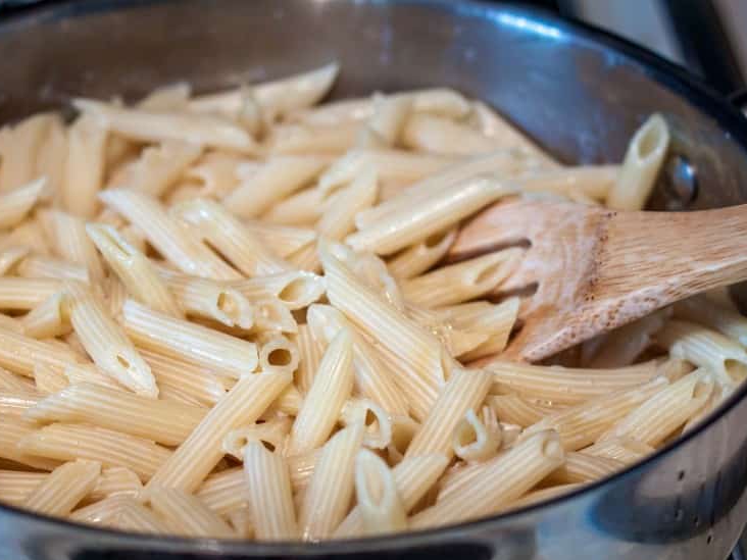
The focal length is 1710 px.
* **the penne pasta piece at 166,126 vs the cooked penne pasta at 118,411 depth delta:** 4 in
* **the surface at 480,340 depth:** 19 in
* **the surface at 28,425 distance from lens:** 17 in
* **sensor-to-pasta in pan at 243,319 distance:** 18 in
* **camera depth of the surface at 620,499:** 15 in
* **estimated depth of the surface at 737,132:** 19 in
* **estimated 3D distance, the penne pasta piece at 166,126 to the surface at 737,132:** 7 in
* **the surface at 480,340–the pasta in pan at 243,319 distance:** 3 in
